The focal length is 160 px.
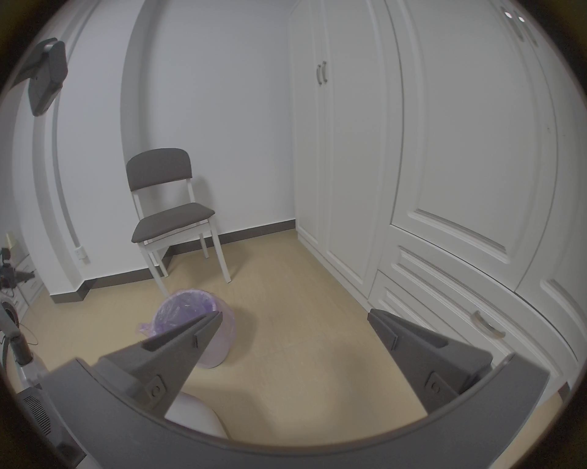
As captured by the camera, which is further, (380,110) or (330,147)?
(330,147)

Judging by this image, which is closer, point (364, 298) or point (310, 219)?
point (364, 298)

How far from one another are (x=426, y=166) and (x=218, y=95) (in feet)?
4.152

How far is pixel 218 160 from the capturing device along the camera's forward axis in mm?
1012

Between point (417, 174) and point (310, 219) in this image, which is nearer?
point (417, 174)

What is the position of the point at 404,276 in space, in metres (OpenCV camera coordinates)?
(0.356, 0.132, 0.434)

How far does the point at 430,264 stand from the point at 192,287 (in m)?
1.111

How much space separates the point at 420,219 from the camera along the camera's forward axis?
360mm

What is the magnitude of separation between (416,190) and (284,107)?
115.0 centimetres

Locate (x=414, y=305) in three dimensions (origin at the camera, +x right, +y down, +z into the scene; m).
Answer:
(0.396, 0.231, 0.411)

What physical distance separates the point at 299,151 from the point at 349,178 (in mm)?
478

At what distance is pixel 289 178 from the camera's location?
128.6 cm

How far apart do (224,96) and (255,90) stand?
22.2 centimetres

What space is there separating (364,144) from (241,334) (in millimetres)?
877

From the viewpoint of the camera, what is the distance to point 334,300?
74.0 centimetres

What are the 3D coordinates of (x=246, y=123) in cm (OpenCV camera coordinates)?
(-33.5, -80.1, 97.2)

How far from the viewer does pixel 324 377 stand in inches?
16.83

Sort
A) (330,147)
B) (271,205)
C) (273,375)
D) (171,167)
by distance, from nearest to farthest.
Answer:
(273,375), (330,147), (171,167), (271,205)

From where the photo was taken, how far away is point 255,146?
1.072m

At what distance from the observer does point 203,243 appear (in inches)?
41.10

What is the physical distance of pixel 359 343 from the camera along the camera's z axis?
1.737 ft

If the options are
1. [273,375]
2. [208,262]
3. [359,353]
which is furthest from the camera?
[208,262]

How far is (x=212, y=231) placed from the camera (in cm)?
72.1
